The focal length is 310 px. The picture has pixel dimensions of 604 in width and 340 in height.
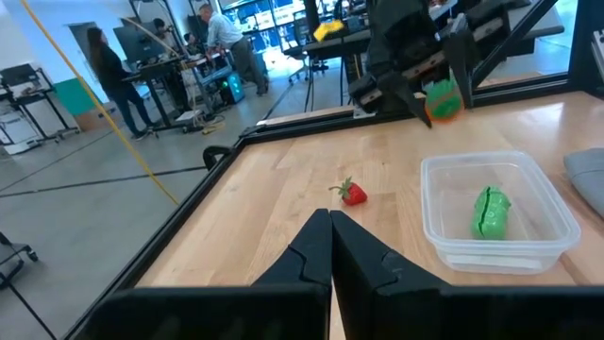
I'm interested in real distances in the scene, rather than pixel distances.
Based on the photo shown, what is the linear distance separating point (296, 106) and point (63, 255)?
102.70 inches

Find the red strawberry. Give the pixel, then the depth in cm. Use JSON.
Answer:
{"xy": [352, 193], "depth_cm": 44.0}

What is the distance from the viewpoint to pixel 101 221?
8.238ft

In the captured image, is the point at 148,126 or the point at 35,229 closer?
the point at 35,229

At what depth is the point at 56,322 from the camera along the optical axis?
1601mm

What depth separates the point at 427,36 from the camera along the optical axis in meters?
0.335

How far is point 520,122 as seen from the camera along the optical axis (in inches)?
20.97

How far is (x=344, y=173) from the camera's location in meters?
0.532

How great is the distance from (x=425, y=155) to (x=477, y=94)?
254 millimetres

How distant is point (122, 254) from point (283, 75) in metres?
4.102

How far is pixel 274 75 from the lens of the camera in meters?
5.330

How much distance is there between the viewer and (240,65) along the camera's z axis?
4.363m

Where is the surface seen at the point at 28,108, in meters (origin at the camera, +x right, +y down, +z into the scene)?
(-4.664, -1.088, 5.112)

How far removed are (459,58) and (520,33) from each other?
368 mm

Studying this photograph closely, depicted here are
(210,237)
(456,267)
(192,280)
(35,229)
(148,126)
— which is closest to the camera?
(456,267)

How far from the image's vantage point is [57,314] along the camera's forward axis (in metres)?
1.653

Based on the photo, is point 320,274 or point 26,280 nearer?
point 320,274

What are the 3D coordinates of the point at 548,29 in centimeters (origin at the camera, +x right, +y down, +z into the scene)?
(60.5, -35.3, 74.8)
